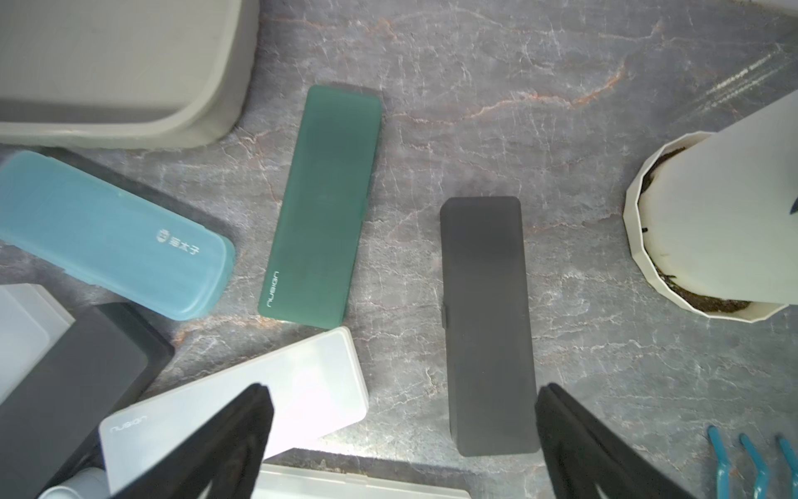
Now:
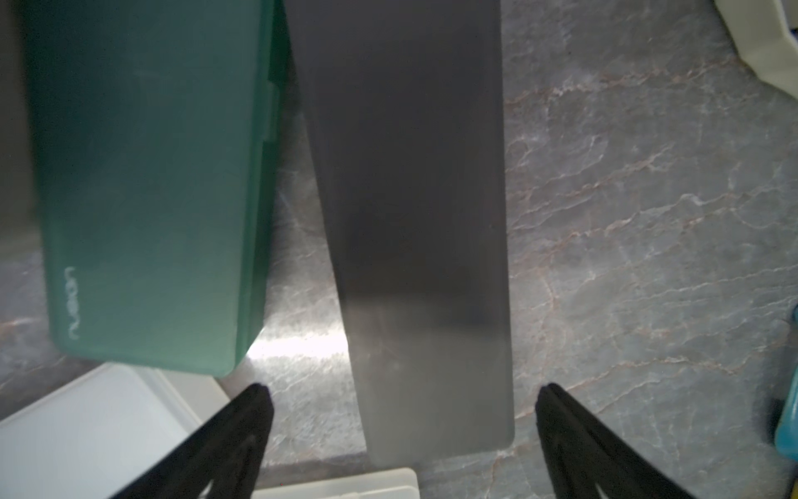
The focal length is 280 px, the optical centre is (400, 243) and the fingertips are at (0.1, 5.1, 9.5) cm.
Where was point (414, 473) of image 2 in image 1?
[467, 493]
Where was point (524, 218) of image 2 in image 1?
[549, 332]
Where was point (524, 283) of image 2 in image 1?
[547, 368]
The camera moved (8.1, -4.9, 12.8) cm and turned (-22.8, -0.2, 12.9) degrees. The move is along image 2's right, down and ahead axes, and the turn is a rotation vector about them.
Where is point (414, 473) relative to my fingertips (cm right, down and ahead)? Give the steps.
In image 1: (467, 493)
Lens distortion: small
With the camera's turn undone = (467, 493) rotated by (22.8, 0.2, -12.9) degrees = (487, 324)
Parallax in y = 324 - 473 = -149 px
Pixels from centre = 324 - 243 = 81 px
Depth = (focal length · move down - pixels from centre · move ahead) / parallax = (280 · (-4.9) - 81 · 12.8) / (-149) = (-1372 - 1036.8) / (-149) = -2408.8 / (-149) = 16.2 cm
Right of the camera ≈ 0.8 cm
Down from the camera ≈ 12.4 cm
Offset = (right, down, depth) - fingertips = (0.8, 12.4, 16.2) - (0.1, 5.1, 9.5) = (0.7, 7.3, 6.7) cm
Between the fingers? no
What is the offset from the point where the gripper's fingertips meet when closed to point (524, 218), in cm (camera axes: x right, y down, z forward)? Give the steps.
In image 1: (549, 332)
Lens distortion: small, but non-square pixels can throw off triangulation
Depth ≈ 13.0 cm
Right of the camera = (x - centre x) · depth / focal length = (524 - 400) · 13.0 / 280 = 5.8 cm
Down from the camera = (y - centre y) · depth / focal length = (218 - 243) · 13.0 / 280 = -1.2 cm
Offset = (right, down, depth) - fingertips = (5.8, -1.2, 13.0) - (0.1, 5.1, 9.5) = (5.7, -6.3, 3.5) cm
Between the fingers? no
